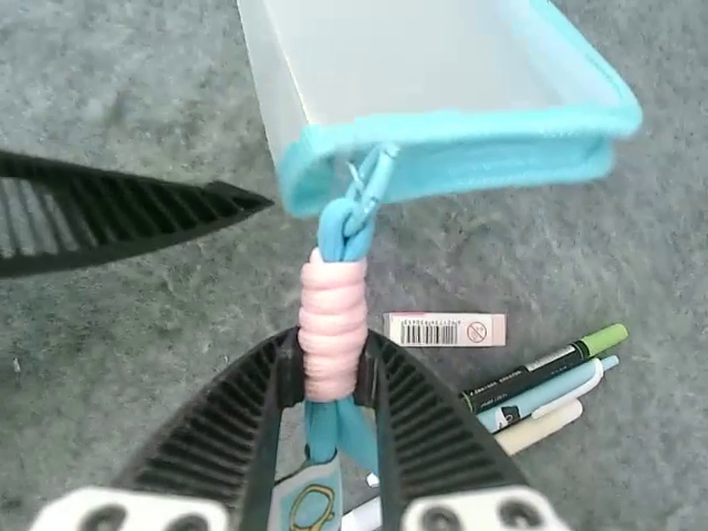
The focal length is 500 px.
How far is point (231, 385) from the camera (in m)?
0.106
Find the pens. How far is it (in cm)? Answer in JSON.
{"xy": [542, 377], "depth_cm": 25.3}
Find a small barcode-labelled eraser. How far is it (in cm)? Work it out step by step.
Position in the image: (445, 330)
Edges: (385, 329), (506, 329)
Apparent size = 506 − 385 = 121 px
Real size ≈ 6.1 cm
Distance from the camera = focal length × real size / apparent size = 500 × 6.1 / 121 = 25.2 cm
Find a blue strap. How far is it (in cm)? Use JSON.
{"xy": [337, 227], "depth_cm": 11.8}
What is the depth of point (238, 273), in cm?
24.4
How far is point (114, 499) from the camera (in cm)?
7.3
